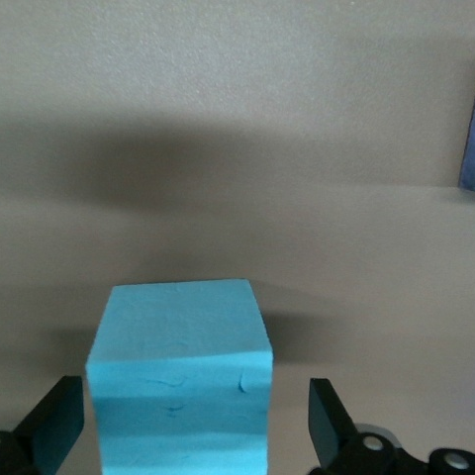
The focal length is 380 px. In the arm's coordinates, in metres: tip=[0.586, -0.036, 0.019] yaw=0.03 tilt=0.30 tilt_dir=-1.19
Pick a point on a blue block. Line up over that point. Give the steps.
Blue block: pixel (180, 361)
Going straight down, the gripper lands at: (197, 386)
Gap right in the image ≈ -0.005 m
Gap up in the image ≈ 0.036 m
Image right, in the arm's axes = (cos(yaw), sin(yaw)) = (cos(0.03), sin(0.03)) = (1.000, 0.030)
Image up, in the arm's axes = (-sin(yaw), cos(yaw)) = (-0.030, 1.000)
Move = gap right × image right + gap up × image up = -0.005 × (1.000, 0.030) + 0.036 × (-0.030, 1.000) = (-0.006, 0.036) m
New position = tip + move = (0.586, -0.036) + (-0.006, 0.036) = (0.580, 0.000) m
Distance to move = √((-0.006)² + 0.036²) = 0.036 m
Already lined up (within 0.02 m)? 0.036 ≥ 0.02, so no
